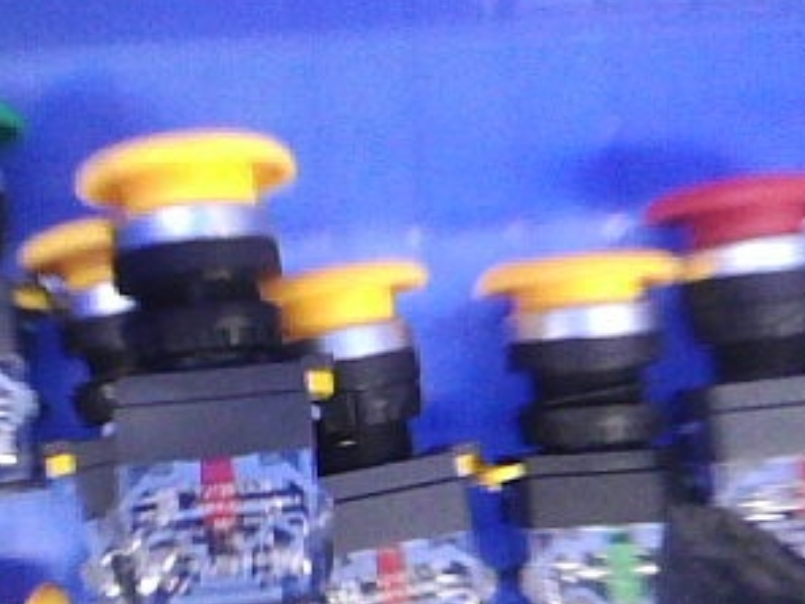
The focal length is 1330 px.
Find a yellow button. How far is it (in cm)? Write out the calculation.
Position in the image: (201, 166)
Edge pixels: (76, 181), (294, 159)
Apparent size = √((294 - 76)² + (181 - 159)²) = 219 px
Actual size ≈ 3.7 cm
Depth = focal length · actual size / apparent size = 1330 · 3.7 / 219 = 22.5 cm
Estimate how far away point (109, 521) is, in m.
0.238
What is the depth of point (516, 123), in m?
0.285
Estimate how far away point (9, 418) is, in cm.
24.3
